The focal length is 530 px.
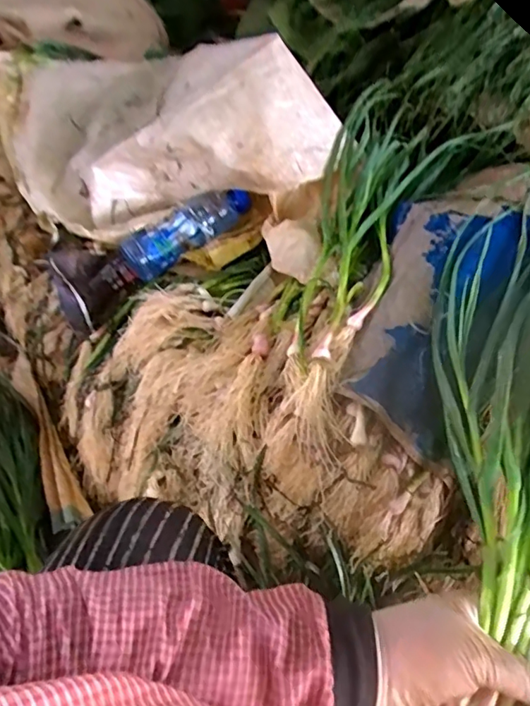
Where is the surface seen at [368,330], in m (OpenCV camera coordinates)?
(0.109, -0.024, 0.561)

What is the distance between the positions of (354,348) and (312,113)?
14.90 inches

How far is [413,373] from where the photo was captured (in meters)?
0.530

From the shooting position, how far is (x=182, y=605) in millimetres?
327

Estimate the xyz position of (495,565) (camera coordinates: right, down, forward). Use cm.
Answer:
(15.4, 14.2, 35.6)

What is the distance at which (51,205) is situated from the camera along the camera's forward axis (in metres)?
0.895

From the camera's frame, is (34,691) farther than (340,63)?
No

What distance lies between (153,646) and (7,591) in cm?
9.6

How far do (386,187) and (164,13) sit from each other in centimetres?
92.5

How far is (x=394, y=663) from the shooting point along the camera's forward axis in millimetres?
305

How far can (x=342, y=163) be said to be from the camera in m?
0.749

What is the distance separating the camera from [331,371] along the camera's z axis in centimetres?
53.7

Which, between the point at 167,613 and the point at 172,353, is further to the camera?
the point at 172,353

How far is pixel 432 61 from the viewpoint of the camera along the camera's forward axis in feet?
2.798

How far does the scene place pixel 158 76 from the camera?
103.5 cm

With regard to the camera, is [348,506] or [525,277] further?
[525,277]

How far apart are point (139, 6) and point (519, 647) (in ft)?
4.214

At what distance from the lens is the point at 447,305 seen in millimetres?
553

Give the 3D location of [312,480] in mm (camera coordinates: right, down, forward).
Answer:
(46, 124, 518)

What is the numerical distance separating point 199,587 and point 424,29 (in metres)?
0.899

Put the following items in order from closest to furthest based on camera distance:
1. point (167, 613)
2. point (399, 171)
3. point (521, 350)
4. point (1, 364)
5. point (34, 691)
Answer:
1. point (34, 691)
2. point (167, 613)
3. point (521, 350)
4. point (399, 171)
5. point (1, 364)

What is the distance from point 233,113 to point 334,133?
14.9 cm

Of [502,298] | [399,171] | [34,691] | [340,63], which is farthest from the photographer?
[340,63]
